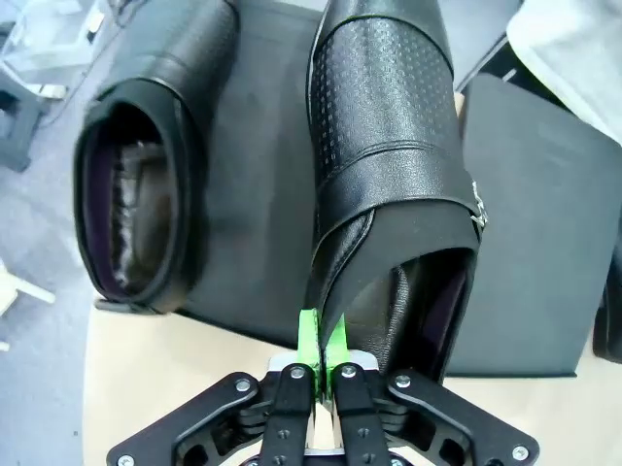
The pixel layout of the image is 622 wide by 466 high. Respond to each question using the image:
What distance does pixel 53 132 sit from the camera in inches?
46.39

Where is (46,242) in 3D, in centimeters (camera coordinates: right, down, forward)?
(-105.5, 2.6, 112.3)

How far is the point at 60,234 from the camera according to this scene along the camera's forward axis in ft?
3.718

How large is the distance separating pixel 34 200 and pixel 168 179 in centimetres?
140.2

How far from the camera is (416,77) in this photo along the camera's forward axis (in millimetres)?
134

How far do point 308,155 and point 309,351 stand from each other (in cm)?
15.8

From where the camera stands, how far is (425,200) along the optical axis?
0.115 metres

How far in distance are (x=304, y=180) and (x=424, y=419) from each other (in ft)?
0.609

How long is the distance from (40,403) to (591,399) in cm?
174.1

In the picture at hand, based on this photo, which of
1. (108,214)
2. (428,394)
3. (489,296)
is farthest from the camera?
(489,296)

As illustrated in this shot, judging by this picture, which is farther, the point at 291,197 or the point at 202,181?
the point at 291,197

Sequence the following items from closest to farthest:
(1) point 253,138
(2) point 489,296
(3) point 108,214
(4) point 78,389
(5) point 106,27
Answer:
1. (3) point 108,214
2. (1) point 253,138
3. (2) point 489,296
4. (4) point 78,389
5. (5) point 106,27

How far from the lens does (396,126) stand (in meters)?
0.127

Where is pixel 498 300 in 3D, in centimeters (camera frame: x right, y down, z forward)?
(15.8, 5.5, 26.3)

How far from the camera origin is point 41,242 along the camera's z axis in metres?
1.121

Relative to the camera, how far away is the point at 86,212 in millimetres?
173

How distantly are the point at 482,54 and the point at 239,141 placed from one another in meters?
1.706

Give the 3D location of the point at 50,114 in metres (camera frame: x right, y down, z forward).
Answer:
(-1.154, -0.540, 1.185)

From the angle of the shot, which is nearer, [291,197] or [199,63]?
[199,63]

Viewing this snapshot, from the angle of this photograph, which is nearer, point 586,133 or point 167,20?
point 167,20

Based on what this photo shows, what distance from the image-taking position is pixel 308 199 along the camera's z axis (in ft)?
0.809

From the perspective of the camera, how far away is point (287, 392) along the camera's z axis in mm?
94

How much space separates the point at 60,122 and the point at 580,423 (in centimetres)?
185.0
